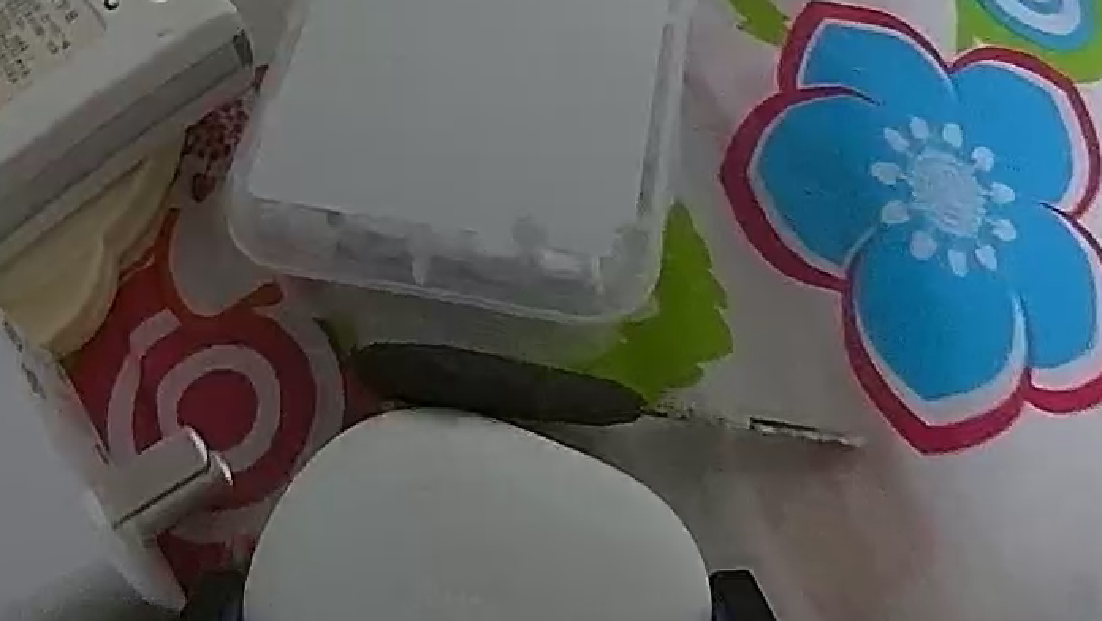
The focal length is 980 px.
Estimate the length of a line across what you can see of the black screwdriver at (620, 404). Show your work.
True size ≈ 7.6 cm
Opposite edges: (349, 364), (854, 439)
Size in pixels = √((854 − 349)² + (439 − 364)²) = 511 px
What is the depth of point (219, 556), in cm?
13.4
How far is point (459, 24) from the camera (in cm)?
13.1
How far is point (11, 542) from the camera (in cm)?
10.9
